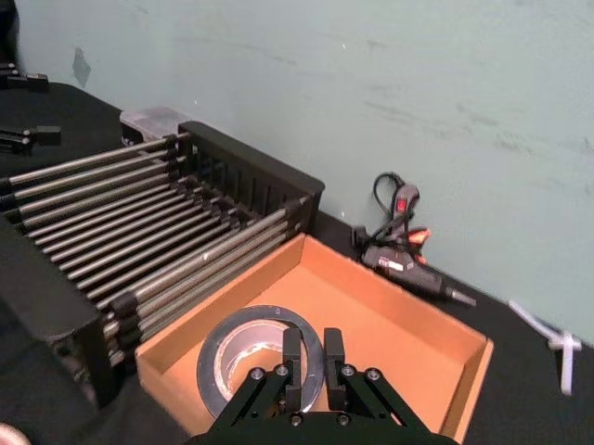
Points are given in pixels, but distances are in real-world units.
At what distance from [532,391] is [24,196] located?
49.2cm

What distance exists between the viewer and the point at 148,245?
38.3 centimetres

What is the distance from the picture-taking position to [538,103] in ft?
1.02

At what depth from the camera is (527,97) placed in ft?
1.03

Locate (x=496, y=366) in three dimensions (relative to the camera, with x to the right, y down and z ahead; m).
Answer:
(0.180, 0.127, 0.332)

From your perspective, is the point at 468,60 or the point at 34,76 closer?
the point at 468,60

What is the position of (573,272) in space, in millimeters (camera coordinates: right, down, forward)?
(263, 42, 347)

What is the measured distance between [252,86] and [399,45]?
0.21m

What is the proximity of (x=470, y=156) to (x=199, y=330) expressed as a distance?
30.1 centimetres

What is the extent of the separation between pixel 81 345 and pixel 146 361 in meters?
0.05

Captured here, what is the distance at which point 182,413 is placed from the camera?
9.23 inches

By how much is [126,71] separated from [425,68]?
548 mm

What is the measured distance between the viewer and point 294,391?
0.15 metres

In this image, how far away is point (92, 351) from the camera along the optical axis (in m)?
0.21

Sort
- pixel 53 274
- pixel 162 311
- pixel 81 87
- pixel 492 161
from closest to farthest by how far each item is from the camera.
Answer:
pixel 53 274, pixel 162 311, pixel 492 161, pixel 81 87

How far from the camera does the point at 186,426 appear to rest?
0.24m

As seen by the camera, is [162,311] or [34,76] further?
[34,76]

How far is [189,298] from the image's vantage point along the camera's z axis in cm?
28.5

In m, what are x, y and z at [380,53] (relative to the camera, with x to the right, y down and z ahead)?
(0.083, -0.180, 0.374)

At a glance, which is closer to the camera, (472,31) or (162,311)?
(162,311)

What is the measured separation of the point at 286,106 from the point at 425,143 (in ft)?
0.61

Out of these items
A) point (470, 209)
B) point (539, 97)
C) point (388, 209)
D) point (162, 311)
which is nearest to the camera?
point (162, 311)

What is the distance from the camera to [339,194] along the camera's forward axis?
0.48 metres
